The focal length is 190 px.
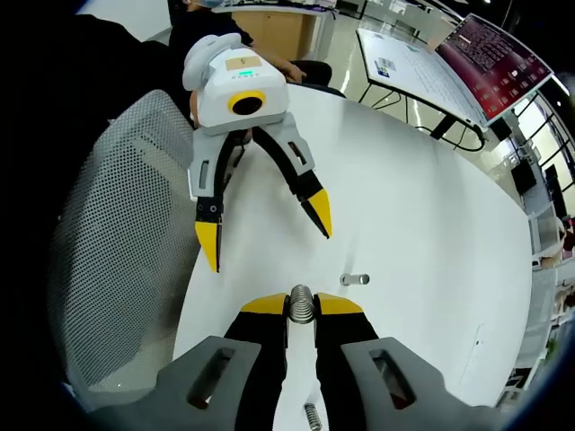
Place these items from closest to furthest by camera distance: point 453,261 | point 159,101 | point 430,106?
point 159,101 < point 430,106 < point 453,261

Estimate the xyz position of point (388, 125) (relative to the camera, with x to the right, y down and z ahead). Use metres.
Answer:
(0.209, -0.196, 0.355)

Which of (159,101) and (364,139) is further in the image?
(364,139)

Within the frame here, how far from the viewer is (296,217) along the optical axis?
25.7cm

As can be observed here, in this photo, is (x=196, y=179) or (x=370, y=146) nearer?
(x=196, y=179)

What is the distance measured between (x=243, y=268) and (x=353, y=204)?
0.178 metres

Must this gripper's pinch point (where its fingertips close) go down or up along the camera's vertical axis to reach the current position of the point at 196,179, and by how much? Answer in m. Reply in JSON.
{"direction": "up", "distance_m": 0.091}

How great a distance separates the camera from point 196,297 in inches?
8.08

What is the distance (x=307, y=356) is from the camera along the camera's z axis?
7.46 inches

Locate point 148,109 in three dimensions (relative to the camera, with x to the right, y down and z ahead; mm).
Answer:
(-150, -106, 130)

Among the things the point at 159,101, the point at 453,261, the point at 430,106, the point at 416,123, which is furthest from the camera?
the point at 416,123

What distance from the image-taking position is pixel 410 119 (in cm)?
144.6

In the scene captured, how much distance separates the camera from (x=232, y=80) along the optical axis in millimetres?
88

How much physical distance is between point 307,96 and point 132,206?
0.383 m

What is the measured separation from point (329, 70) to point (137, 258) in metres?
1.107

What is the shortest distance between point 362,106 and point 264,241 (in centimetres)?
36.6

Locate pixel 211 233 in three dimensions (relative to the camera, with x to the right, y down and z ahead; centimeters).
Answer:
(-7.1, 1.7, 15.2)

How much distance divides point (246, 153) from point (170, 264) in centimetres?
20.5

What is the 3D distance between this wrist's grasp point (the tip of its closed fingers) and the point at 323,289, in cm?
11.0

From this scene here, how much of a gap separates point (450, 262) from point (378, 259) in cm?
16.8

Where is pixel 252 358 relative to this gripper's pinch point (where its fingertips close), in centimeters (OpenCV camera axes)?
(-1.8, -1.5, -7.8)

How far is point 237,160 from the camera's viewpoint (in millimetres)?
284

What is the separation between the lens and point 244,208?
0.834ft

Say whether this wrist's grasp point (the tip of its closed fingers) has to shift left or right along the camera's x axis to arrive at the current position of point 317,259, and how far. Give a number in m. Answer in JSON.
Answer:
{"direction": "right", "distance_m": 0.025}

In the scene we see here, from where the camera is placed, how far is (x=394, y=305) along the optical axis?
222 mm

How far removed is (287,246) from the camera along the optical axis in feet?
0.792

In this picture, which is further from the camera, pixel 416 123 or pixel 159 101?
pixel 416 123
